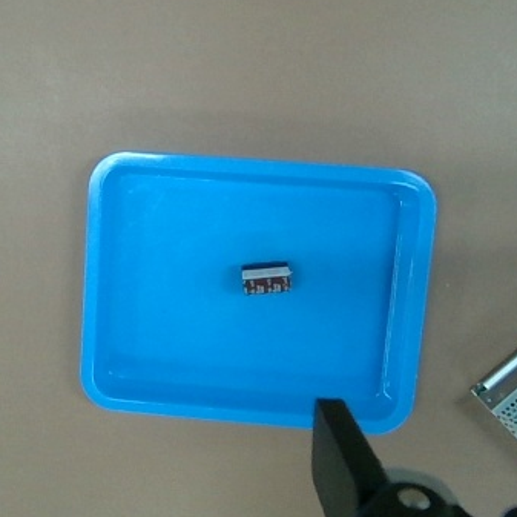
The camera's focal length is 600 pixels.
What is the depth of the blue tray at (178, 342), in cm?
58.6
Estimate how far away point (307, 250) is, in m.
0.602
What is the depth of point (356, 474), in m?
0.116
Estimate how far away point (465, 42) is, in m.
0.574
